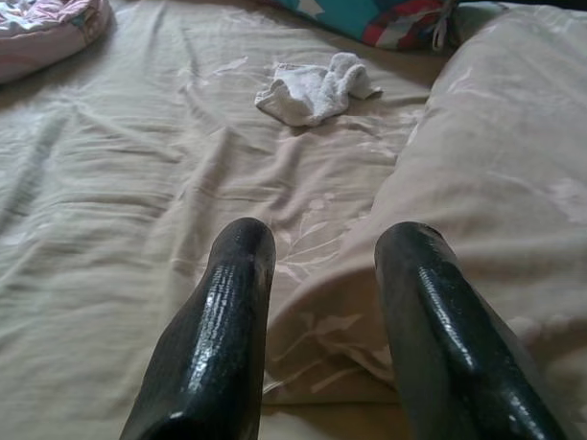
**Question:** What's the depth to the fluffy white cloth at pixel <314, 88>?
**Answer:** Roughly 490mm.

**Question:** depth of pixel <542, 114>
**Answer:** 313mm from the camera.

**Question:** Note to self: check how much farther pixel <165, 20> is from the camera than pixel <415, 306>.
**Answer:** Estimated 585mm.

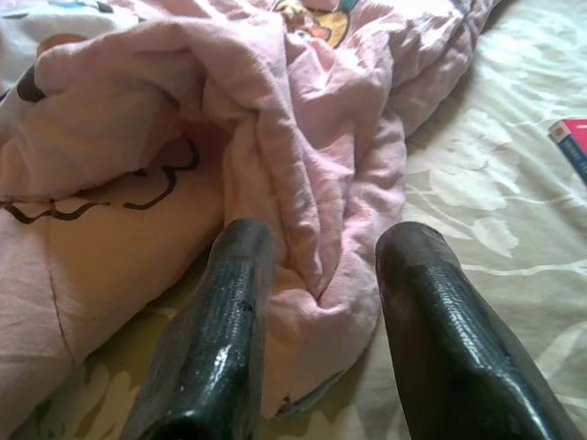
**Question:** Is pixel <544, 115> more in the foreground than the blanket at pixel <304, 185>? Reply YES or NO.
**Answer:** NO

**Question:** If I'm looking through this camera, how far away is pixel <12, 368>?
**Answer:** Looks like 140mm.

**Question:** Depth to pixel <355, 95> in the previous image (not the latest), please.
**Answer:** Its depth is about 505mm.

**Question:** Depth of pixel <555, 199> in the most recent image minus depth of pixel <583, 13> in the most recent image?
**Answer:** Close to -149mm.

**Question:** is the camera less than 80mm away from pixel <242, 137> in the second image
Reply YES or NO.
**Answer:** NO

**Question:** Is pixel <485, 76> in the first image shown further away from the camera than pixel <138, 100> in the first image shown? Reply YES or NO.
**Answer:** NO

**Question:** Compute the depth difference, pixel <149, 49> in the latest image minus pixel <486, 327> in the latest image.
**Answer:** I'd say 74mm.

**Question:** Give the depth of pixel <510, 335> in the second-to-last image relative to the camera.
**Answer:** Around 61mm.

